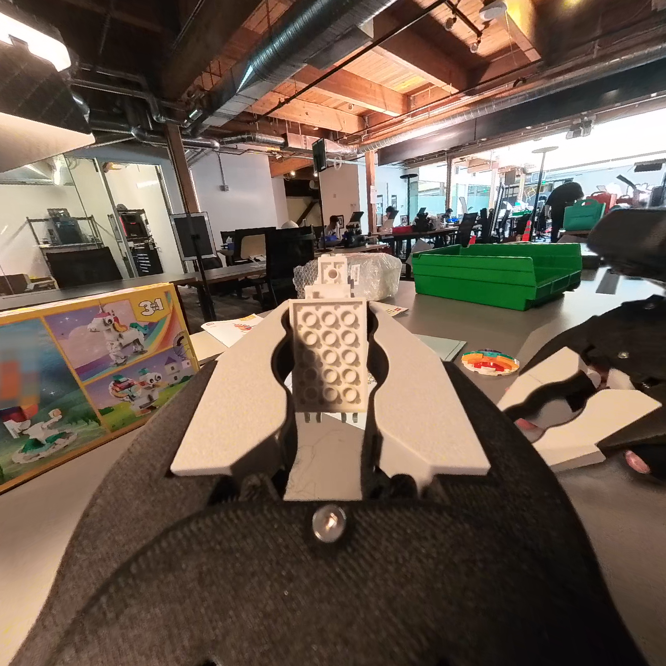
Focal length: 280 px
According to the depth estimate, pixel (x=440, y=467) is 0.06 meters from the camera.
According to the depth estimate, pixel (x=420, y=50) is 4.10 meters from the camera.
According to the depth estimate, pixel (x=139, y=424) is 0.30 meters from the camera.
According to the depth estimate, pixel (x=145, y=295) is 0.29 meters from the camera.
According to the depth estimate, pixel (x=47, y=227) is 4.49 meters from the camera.
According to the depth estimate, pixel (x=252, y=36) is 3.39 meters from the camera.
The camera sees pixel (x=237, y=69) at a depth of 3.22 meters.
